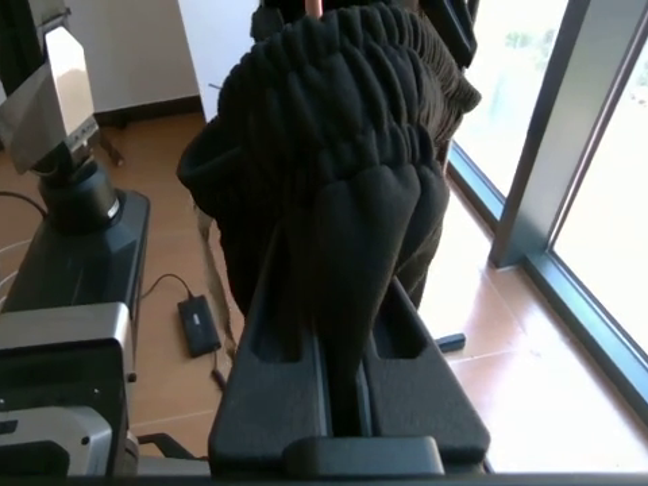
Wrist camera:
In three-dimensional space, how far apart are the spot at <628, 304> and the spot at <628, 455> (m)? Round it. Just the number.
0.4
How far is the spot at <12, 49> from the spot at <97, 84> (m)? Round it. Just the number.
2.5
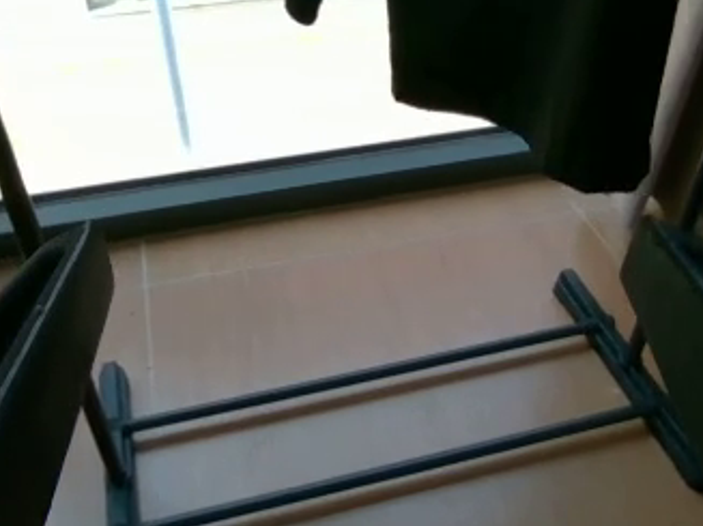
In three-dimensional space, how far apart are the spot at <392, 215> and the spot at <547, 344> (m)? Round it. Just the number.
0.4
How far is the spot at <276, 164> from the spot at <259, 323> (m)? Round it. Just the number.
0.4
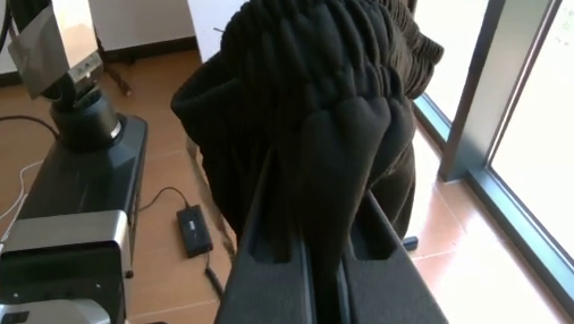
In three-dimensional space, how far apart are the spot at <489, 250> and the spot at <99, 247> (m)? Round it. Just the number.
1.2
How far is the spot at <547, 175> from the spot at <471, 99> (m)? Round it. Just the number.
0.4
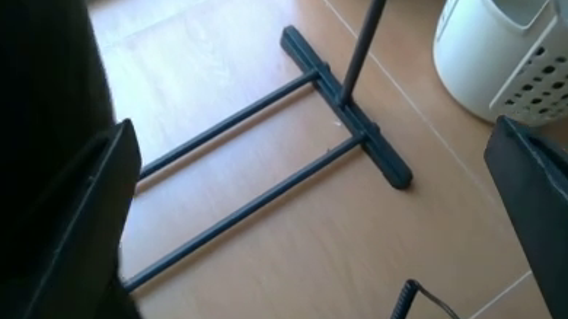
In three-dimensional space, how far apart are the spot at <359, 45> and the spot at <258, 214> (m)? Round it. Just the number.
0.3
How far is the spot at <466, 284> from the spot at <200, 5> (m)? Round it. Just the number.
0.8
